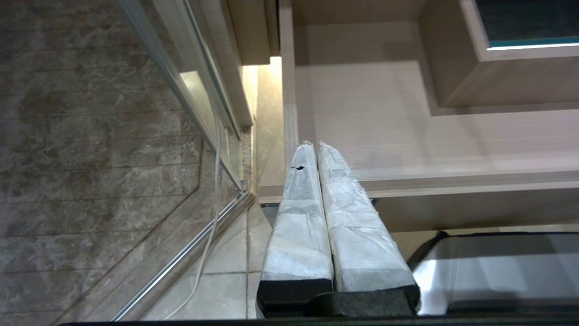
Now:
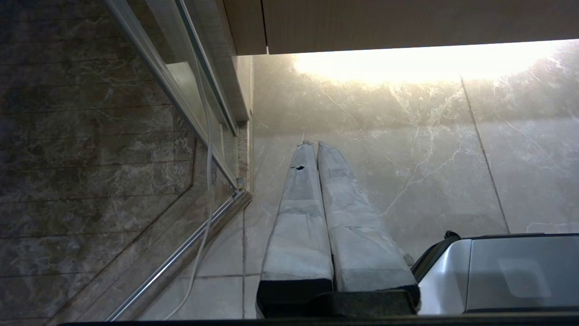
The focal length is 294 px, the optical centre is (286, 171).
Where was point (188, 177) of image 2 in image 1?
[195, 179]
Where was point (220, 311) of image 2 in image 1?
[225, 306]
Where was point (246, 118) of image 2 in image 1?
[250, 124]
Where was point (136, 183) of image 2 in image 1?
[145, 184]
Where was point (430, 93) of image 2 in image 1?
hidden
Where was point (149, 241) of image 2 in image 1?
[158, 239]
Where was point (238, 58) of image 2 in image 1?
[243, 68]
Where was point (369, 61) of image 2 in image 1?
hidden
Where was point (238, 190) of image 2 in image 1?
[242, 191]
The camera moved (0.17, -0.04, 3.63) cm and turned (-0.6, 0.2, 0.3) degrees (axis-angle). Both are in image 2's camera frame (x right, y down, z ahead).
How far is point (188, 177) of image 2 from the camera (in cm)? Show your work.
In image 1: (195, 179)
Lens distortion: small
Corrected for the turn = (195, 179) rotated by (0.6, -0.2, -0.3) degrees = (194, 176)
Parallax in x = 194 − 188 = 6 px, too small to triangulate
Depth ≈ 68.6 cm
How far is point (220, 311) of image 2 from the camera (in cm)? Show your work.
In image 1: (225, 306)
Lens distortion: small
Corrected for the turn = (225, 306) rotated by (0.6, -0.2, -0.3) degrees = (225, 303)
Parallax in y = 303 − 311 = -8 px, too small to triangulate
Depth ≈ 60.0 cm
